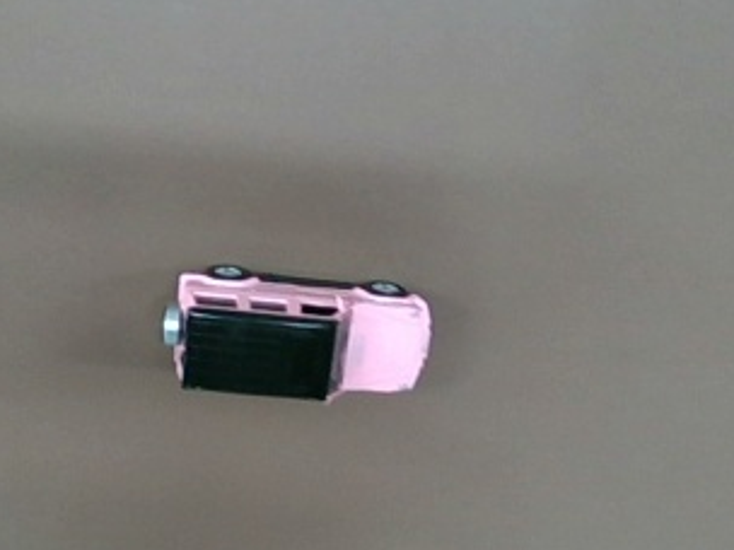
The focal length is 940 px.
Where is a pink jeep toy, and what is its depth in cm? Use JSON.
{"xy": [245, 331], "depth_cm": 43.4}
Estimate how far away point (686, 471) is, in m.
0.52
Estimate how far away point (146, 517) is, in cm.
52.6
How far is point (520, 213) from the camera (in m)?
0.47
